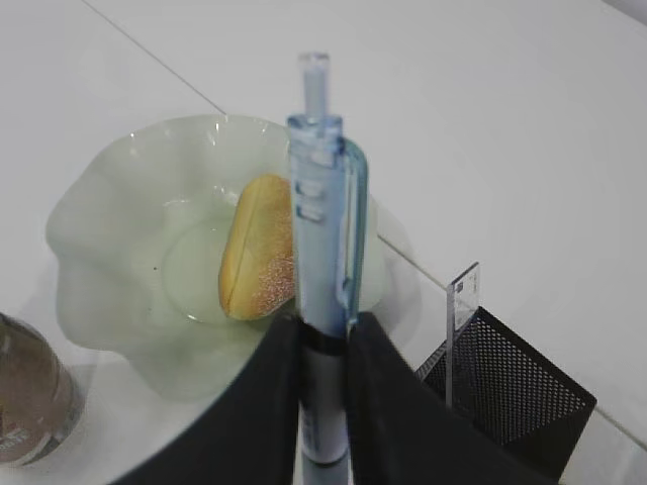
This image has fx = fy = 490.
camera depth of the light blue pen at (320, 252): 100 mm
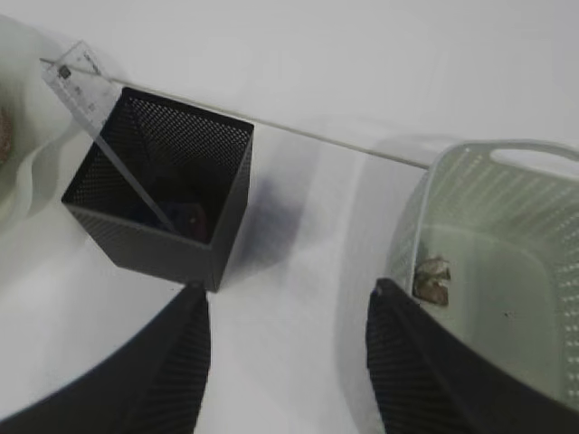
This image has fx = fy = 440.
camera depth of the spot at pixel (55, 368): 271 mm
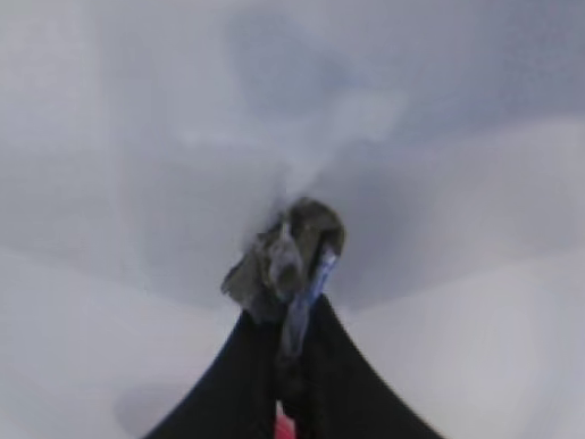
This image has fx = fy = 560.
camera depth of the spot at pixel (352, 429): 72 mm
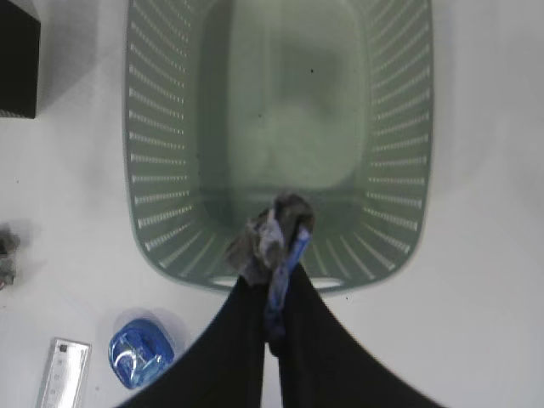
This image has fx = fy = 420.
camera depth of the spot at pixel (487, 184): 298 mm
